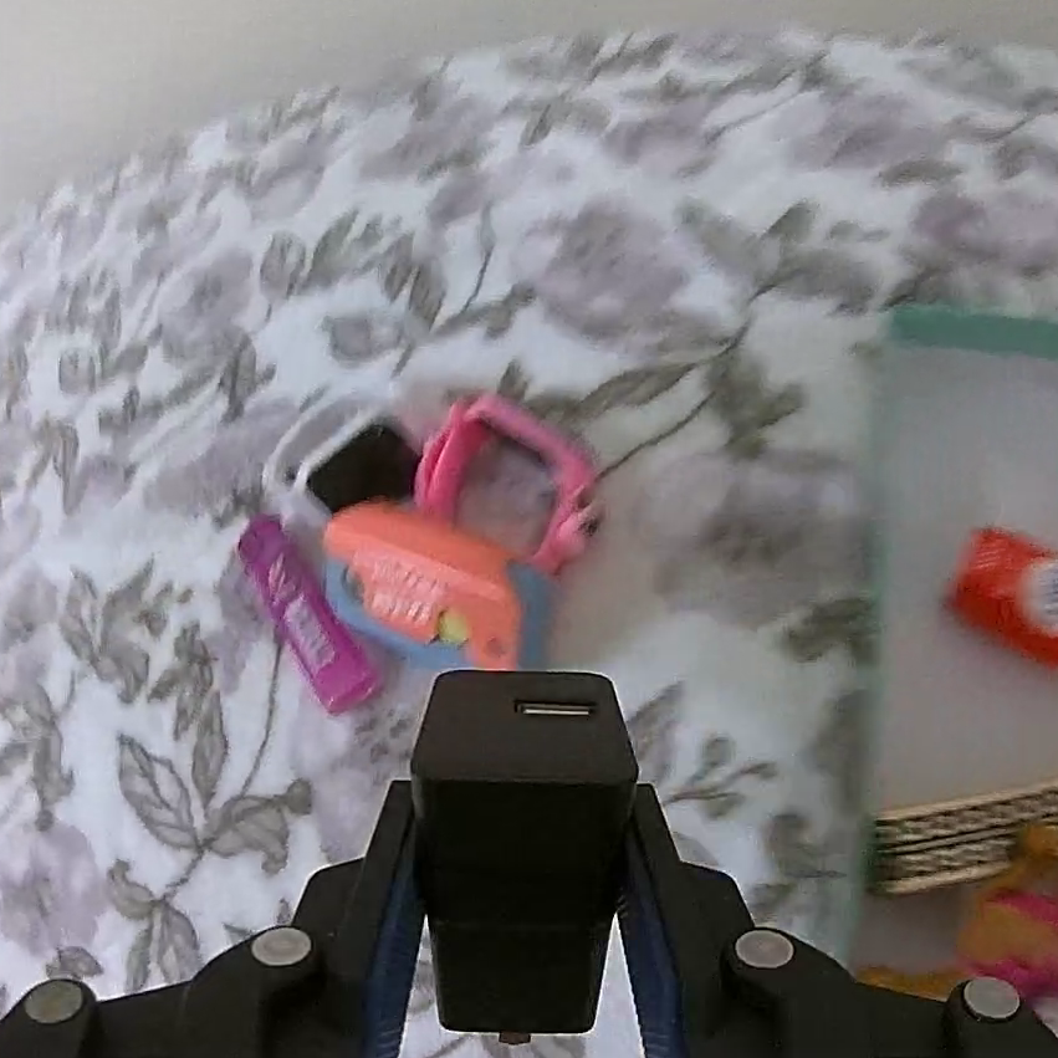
Operator: Before I do anything, I need to know how wide the black charger is. Measure in cm.
Robot: 2.9
